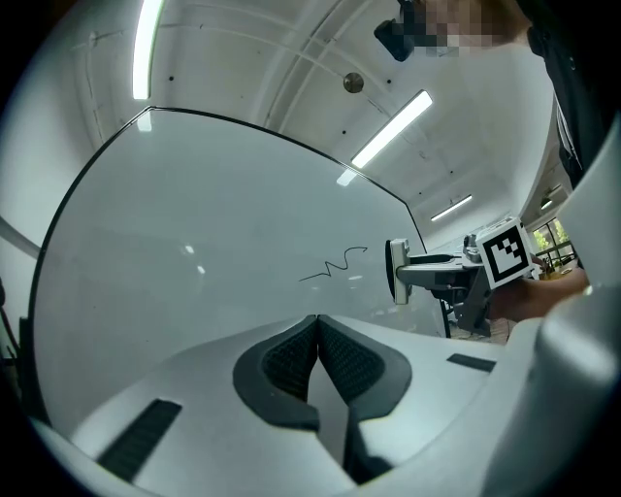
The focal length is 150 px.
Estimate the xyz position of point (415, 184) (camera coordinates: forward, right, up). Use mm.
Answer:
(3304, 2802, 1662)

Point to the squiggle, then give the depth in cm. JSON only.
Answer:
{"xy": [328, 264], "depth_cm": 30.5}

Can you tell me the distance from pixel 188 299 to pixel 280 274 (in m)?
0.146

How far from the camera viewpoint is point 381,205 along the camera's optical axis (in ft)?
1.918

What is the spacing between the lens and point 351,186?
0.509 meters

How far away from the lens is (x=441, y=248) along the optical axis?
3.820 metres

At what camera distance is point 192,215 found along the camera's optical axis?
201mm

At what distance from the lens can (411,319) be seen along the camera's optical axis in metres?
0.379

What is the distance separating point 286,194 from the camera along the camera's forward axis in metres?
0.327

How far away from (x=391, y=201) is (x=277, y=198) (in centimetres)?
61.8

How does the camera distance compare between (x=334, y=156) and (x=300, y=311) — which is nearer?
(x=300, y=311)

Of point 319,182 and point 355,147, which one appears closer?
point 319,182

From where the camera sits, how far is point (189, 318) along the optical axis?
150mm

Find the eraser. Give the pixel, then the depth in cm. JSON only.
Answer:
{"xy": [395, 272], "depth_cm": 22.6}

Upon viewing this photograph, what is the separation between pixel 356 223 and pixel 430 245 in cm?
538.4

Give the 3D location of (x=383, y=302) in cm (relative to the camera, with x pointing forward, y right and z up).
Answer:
(34.4, 18.6, -14.6)

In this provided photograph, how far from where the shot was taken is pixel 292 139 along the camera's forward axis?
45.1 cm

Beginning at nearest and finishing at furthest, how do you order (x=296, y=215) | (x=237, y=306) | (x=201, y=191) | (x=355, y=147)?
(x=237, y=306)
(x=201, y=191)
(x=296, y=215)
(x=355, y=147)

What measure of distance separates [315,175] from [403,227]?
473 mm
